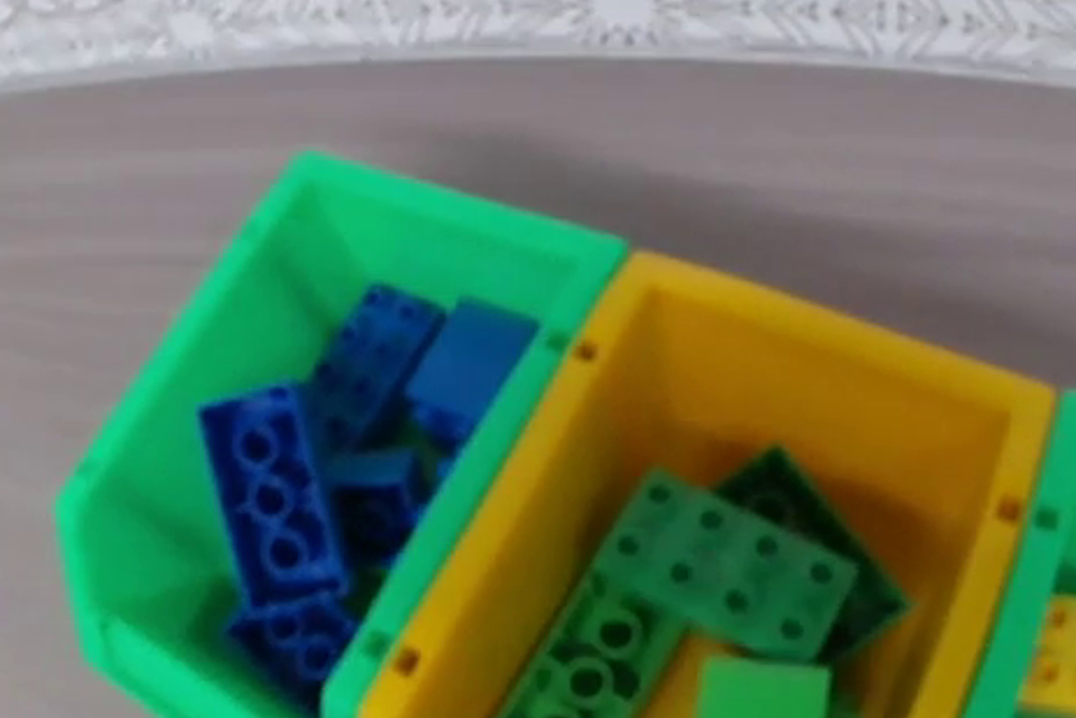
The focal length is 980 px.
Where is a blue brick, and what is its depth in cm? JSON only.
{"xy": [479, 342], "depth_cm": 30.8}
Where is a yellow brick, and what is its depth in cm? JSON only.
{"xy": [1074, 681], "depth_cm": 22.8}
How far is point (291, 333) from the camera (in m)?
0.320
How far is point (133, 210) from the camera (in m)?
0.432
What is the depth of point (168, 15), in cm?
48.6
